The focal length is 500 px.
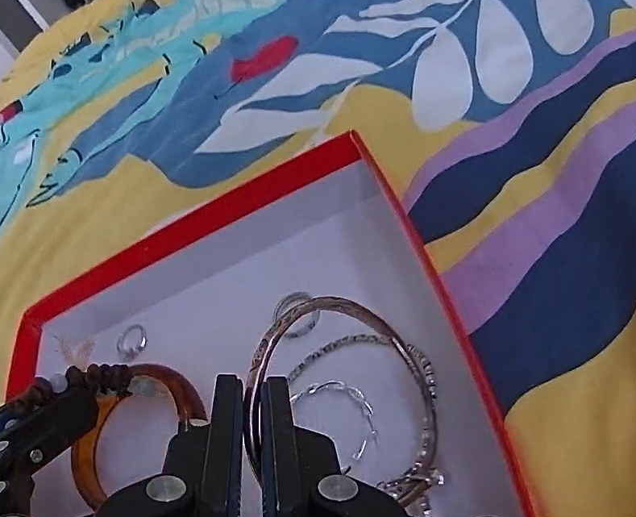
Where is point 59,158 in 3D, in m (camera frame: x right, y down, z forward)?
(-0.258, -0.103, 0.445)

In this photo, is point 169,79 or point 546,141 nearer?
point 546,141

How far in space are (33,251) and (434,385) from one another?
334mm

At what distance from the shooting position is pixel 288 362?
7.91 inches

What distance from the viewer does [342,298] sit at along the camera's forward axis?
0.678 ft

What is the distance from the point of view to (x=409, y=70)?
27.2cm

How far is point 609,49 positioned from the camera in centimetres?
20.8

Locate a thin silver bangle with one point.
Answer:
(322, 314)

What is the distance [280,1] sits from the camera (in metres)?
0.435

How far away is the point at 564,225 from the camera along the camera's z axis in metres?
0.178

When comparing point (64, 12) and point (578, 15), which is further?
point (64, 12)

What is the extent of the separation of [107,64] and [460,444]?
2.031ft

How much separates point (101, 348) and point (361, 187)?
0.536ft

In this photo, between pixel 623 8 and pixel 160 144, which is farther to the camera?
pixel 160 144

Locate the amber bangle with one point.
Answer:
[175,386]

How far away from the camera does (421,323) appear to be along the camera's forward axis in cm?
18.3

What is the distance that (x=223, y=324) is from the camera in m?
0.227

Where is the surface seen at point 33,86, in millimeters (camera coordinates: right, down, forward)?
(-483, -303, 721)

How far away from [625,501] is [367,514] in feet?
0.334
